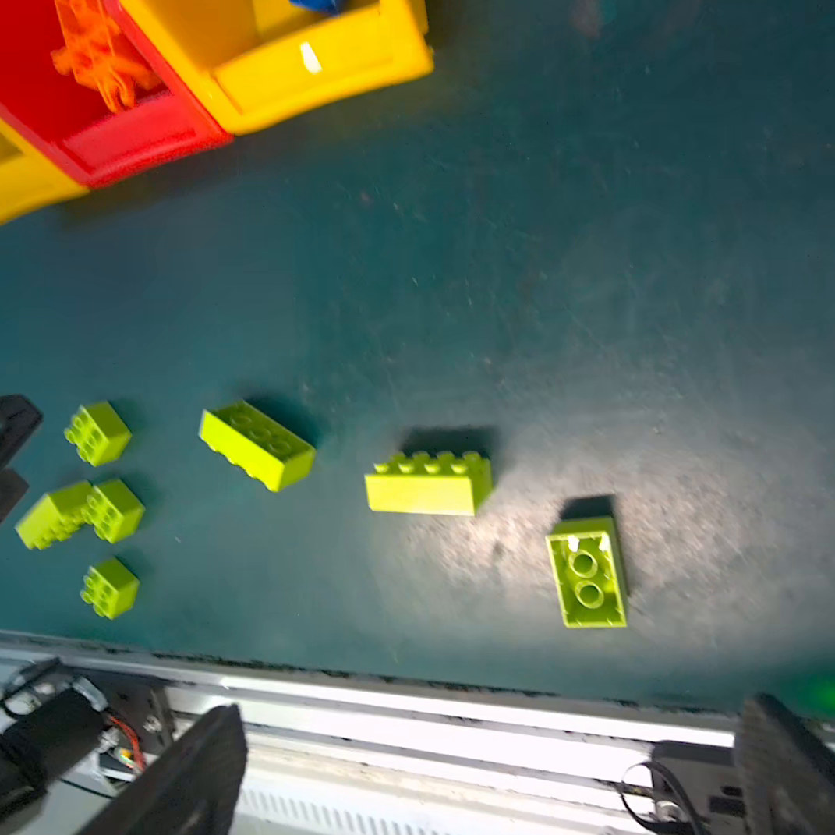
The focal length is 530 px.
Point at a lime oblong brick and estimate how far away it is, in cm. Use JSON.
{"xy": [585, 540], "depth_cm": 26.8}
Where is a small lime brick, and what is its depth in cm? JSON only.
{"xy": [100, 433], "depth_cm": 38.6}
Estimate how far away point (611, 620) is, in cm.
26.6
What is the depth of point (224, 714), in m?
0.089
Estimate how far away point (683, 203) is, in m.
0.235
